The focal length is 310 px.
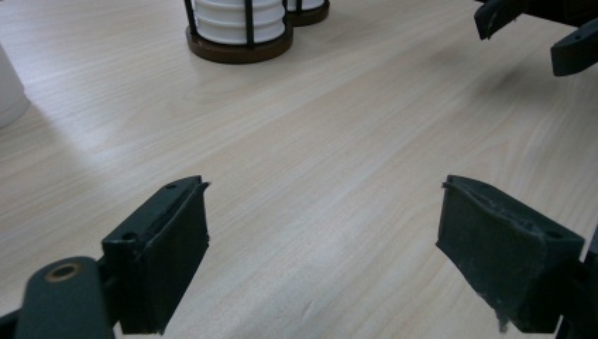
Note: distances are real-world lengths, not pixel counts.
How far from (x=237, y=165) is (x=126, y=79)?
0.479 ft

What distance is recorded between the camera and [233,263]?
0.146 meters

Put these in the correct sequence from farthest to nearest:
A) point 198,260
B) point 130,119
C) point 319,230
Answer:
point 130,119 → point 319,230 → point 198,260

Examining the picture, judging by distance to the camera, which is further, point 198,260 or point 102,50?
point 102,50

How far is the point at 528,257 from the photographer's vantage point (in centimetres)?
6.1

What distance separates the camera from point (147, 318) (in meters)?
0.066

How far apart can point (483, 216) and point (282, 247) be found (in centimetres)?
10.0

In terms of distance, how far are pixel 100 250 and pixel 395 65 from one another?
0.902 ft

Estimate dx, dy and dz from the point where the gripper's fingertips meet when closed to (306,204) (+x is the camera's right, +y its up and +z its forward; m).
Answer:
(-0.005, -0.012, 0.059)

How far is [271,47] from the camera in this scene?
282 mm

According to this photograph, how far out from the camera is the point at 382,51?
1.021ft

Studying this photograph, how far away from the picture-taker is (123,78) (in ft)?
0.845

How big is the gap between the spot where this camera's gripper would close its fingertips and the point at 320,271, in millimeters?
51

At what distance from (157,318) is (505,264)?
0.077m

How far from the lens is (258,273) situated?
0.468 feet

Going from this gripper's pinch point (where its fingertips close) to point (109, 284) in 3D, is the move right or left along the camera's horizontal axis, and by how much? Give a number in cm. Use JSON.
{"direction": "left", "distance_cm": 4.8}

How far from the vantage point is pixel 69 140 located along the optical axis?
20.1 centimetres

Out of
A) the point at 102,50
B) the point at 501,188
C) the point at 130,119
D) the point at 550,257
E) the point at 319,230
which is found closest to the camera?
the point at 550,257

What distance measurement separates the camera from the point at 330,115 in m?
0.233

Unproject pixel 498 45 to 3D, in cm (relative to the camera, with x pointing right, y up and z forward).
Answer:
(21.8, 13.5, 33.1)

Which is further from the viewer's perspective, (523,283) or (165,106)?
(165,106)

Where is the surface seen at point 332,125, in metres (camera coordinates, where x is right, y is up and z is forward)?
(0.024, 0.033, 0.224)

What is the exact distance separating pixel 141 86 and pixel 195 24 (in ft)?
0.274

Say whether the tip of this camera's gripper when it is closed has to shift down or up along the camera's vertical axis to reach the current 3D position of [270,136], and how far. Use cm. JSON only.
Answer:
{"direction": "up", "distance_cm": 3.1}

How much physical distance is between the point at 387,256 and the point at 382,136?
0.095 metres

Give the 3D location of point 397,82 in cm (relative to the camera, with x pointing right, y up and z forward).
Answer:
(8.6, 7.7, 27.0)

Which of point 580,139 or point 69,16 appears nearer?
point 580,139
